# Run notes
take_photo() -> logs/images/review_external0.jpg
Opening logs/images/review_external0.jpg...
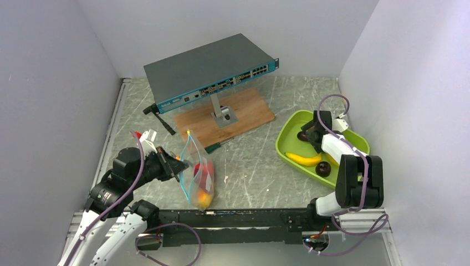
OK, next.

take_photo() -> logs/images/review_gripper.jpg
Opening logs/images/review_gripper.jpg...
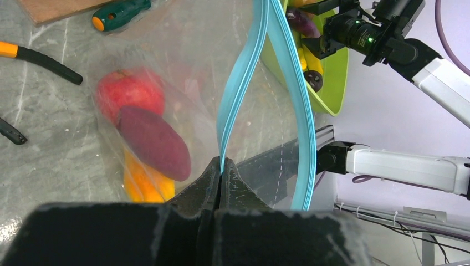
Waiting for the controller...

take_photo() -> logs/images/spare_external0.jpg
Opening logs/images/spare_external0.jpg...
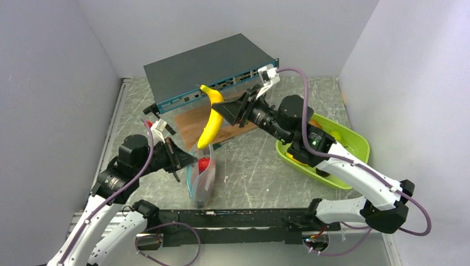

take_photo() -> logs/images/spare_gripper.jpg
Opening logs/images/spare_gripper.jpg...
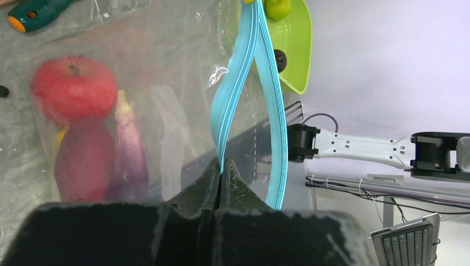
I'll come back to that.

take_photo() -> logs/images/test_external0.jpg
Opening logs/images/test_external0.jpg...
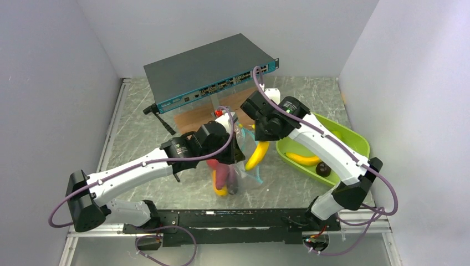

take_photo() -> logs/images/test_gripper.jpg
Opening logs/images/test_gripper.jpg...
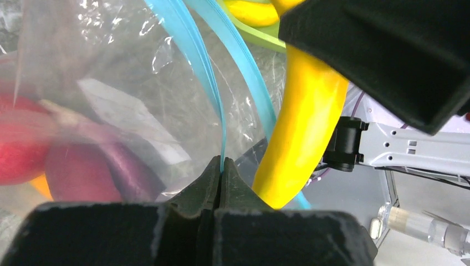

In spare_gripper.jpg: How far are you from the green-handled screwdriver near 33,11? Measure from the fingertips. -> 268 mm
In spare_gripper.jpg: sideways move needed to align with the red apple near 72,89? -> 186 mm to the left
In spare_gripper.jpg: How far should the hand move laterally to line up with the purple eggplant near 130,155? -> 142 mm to the left
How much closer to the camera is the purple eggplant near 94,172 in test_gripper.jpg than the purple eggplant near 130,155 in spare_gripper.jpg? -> 67 mm
